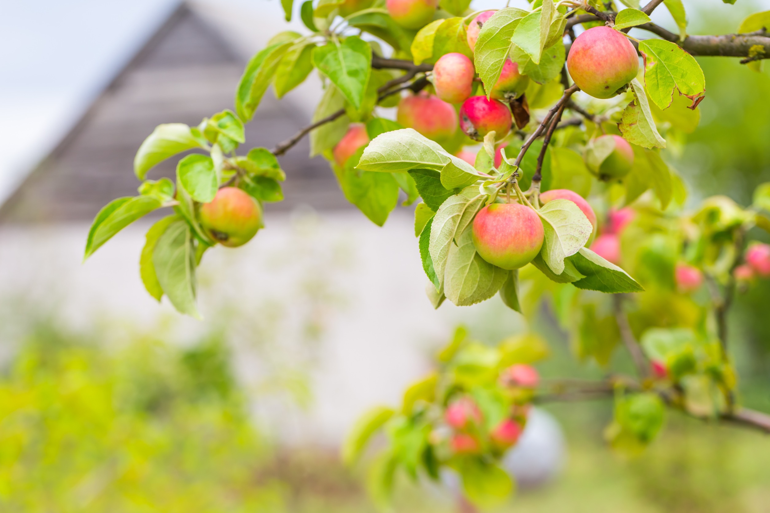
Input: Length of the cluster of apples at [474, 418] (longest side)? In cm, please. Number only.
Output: 15.8
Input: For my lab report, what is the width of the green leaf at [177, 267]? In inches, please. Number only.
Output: 1.3
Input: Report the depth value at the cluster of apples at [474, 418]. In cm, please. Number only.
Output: 109.1
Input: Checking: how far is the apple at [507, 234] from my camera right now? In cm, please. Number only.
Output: 51.3
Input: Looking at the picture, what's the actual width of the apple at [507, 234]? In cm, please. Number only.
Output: 4.6
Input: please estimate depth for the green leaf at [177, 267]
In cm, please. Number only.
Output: 67.1
